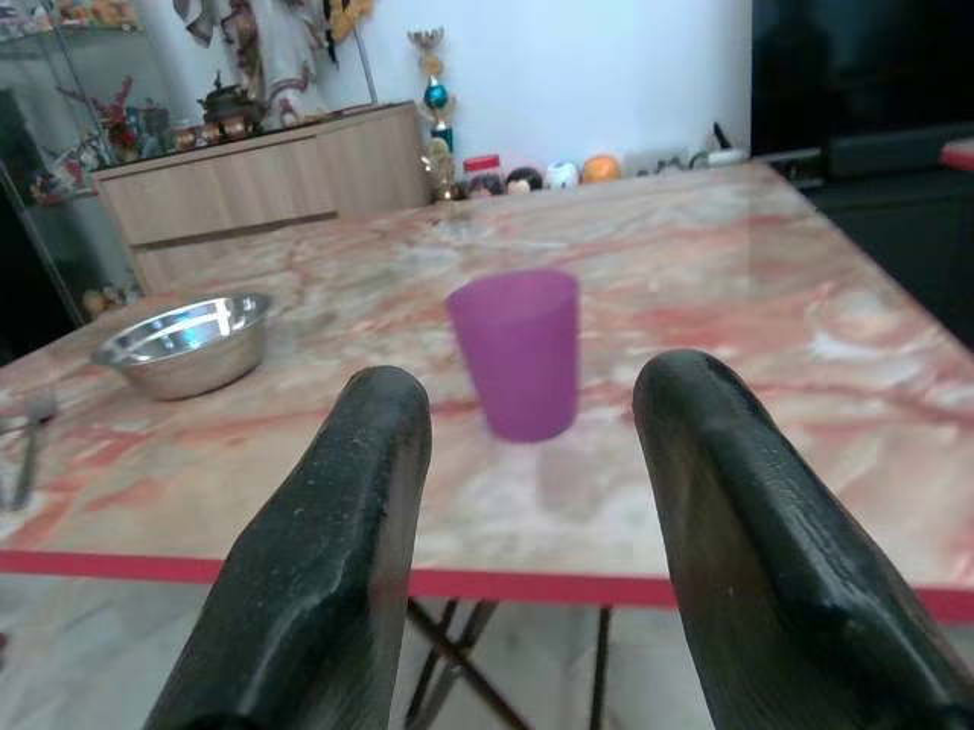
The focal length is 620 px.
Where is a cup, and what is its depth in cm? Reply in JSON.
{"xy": [518, 355], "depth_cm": 31.7}
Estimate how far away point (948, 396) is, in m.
0.323
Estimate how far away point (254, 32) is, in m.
1.432
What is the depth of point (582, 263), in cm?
63.9
